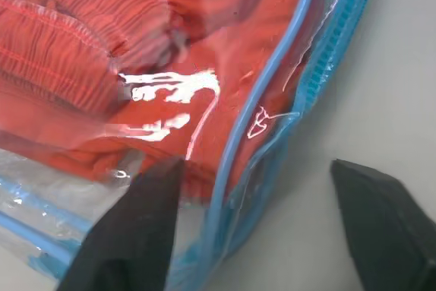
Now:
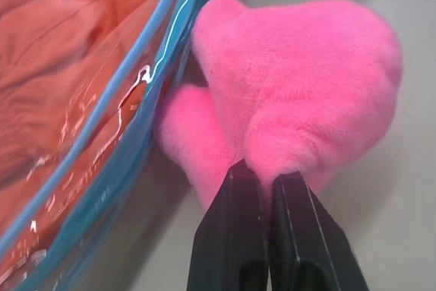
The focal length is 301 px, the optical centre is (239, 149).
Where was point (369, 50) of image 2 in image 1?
out of view
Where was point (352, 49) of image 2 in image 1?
out of view
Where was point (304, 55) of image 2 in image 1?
out of view
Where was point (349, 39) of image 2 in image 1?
out of view
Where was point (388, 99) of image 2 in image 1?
out of view
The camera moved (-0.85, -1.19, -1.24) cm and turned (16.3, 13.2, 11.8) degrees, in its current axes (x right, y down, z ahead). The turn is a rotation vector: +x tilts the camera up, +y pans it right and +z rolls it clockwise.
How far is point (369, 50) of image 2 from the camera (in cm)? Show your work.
In image 1: out of view, so can't triangulate
Estimated depth: about 9.2 cm
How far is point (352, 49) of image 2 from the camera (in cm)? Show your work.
In image 1: out of view, so can't triangulate
Estimated depth: about 9.3 cm
